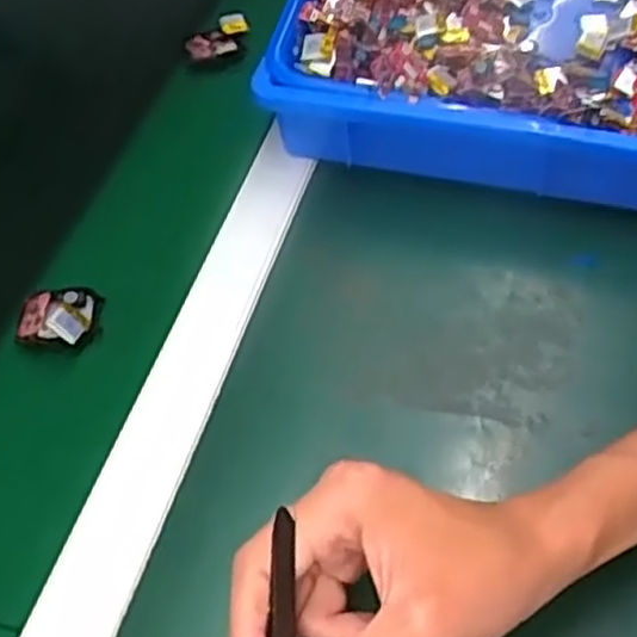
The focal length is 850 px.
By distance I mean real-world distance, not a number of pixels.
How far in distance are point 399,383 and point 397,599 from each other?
17.6cm

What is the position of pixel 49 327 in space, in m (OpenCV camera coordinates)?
(-0.147, 0.004, 0.483)

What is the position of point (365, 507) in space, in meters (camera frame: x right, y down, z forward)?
(0.018, 0.070, 0.317)

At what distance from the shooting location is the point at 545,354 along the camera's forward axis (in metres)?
0.463

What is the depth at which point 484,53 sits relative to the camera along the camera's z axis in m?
0.531

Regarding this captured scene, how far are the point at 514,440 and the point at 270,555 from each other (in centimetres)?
17.0

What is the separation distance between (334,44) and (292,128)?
0.060 metres

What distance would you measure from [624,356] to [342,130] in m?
0.219

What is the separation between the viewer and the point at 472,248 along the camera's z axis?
520mm

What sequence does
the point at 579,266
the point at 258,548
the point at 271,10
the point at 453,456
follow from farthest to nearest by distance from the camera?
the point at 271,10
the point at 579,266
the point at 453,456
the point at 258,548

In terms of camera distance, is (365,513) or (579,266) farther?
(579,266)

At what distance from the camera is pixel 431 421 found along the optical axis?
0.446 m

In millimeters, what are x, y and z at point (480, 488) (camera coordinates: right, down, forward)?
(81, 85, 423)

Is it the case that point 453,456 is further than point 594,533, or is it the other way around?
point 453,456

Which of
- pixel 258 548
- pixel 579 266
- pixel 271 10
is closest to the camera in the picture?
pixel 258 548

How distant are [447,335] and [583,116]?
0.155 meters

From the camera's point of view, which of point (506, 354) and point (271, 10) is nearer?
point (506, 354)

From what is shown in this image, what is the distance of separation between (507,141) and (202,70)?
0.278m

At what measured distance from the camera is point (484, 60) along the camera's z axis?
52.6 centimetres

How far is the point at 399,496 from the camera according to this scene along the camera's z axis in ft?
1.055

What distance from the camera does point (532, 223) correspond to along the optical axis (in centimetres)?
52.9

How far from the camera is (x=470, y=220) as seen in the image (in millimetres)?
540

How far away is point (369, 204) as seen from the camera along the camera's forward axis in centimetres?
55.5
